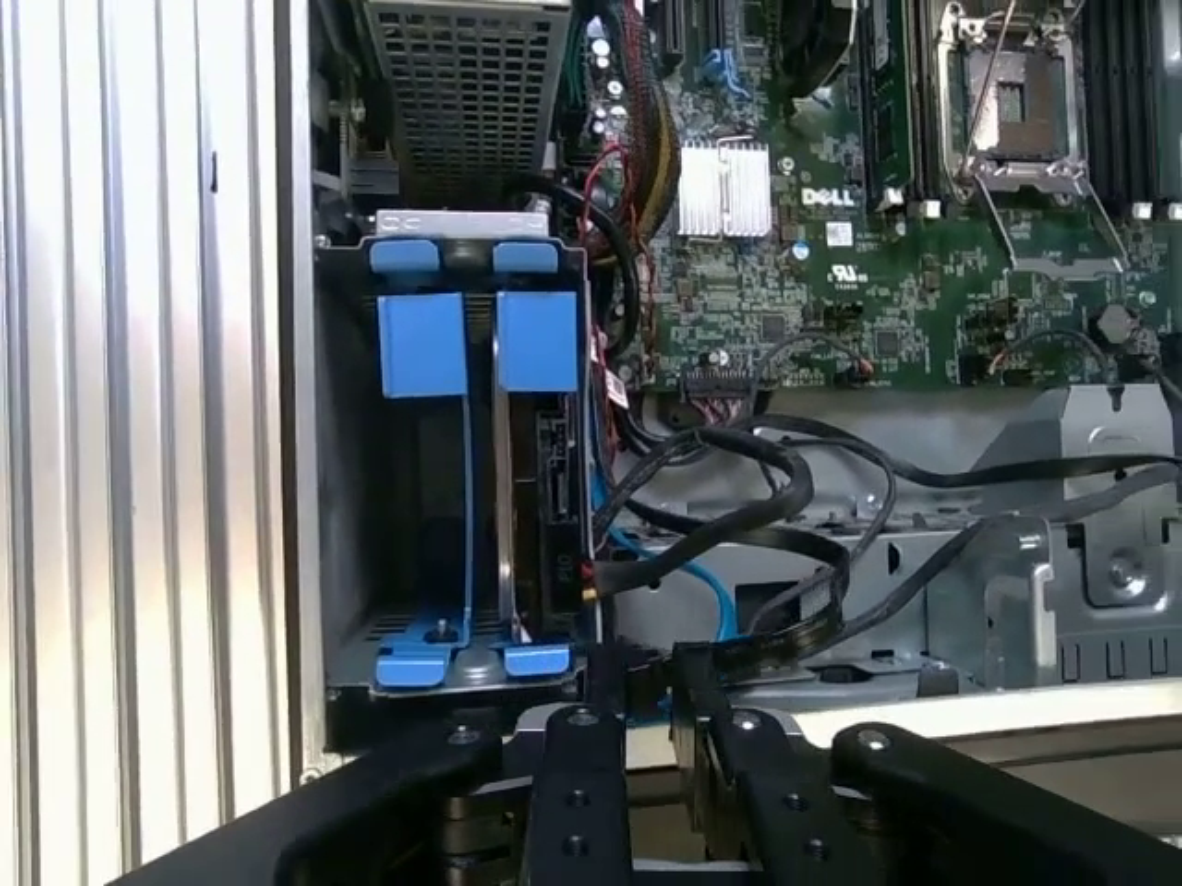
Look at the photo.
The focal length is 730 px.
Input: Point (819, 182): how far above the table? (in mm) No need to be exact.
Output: 18mm
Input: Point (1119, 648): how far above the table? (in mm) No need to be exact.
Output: 94mm
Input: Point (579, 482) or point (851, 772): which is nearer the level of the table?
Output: Point (579, 482)
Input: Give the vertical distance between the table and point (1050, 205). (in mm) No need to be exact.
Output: 16mm
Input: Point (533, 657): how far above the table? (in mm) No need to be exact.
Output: 157mm
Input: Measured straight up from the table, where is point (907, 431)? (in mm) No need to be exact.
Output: 0mm
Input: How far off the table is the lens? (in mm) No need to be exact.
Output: 342mm
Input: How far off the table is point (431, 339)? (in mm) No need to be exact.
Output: 154mm
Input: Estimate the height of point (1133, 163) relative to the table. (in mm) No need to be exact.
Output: 24mm
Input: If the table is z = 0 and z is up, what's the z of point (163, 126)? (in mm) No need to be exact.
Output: 0mm
